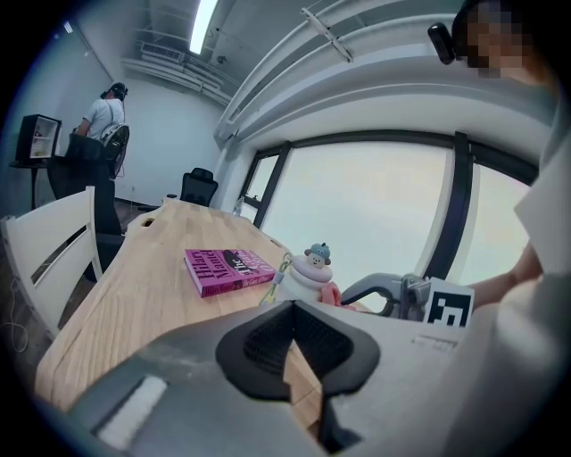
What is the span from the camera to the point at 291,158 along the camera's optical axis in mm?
1543

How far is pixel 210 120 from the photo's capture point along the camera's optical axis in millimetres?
2170

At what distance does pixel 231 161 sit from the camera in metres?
2.313

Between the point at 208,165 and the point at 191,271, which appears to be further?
the point at 208,165

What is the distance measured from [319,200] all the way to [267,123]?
4.521 feet

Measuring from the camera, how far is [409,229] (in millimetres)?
613

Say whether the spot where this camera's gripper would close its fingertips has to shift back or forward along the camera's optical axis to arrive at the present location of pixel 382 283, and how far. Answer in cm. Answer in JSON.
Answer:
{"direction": "forward", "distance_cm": 6.2}

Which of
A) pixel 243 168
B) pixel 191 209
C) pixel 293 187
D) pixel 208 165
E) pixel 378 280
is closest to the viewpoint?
pixel 378 280

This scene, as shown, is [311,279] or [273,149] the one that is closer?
[311,279]

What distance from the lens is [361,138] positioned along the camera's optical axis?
34.35 inches

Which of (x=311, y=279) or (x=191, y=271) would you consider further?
(x=191, y=271)

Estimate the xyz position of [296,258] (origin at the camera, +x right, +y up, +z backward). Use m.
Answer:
(0.011, -0.041, -0.204)

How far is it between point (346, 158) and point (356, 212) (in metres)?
0.499

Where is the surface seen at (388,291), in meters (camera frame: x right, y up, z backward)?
(0.146, -0.087, -0.162)

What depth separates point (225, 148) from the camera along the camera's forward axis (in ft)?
7.683

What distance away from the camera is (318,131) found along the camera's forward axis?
3.607 feet

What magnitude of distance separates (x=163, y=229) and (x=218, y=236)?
234mm

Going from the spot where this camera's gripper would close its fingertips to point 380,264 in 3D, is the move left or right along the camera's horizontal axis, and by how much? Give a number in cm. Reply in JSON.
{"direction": "right", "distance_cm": 53.7}

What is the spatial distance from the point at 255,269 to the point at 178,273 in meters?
0.208

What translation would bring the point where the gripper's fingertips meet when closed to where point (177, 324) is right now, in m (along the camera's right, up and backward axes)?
(-0.191, -0.099, -0.047)

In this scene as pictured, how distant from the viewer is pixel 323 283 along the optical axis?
7.18 inches

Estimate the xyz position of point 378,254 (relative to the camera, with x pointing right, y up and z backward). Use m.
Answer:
(0.543, -0.139, -0.726)

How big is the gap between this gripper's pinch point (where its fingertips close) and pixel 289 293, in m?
0.084

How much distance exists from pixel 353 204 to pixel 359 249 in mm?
319

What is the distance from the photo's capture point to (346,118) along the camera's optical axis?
782mm

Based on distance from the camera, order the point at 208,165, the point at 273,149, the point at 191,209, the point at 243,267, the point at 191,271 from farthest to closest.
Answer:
1. the point at 208,165
2. the point at 273,149
3. the point at 191,209
4. the point at 243,267
5. the point at 191,271

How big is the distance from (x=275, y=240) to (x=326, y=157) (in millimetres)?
917
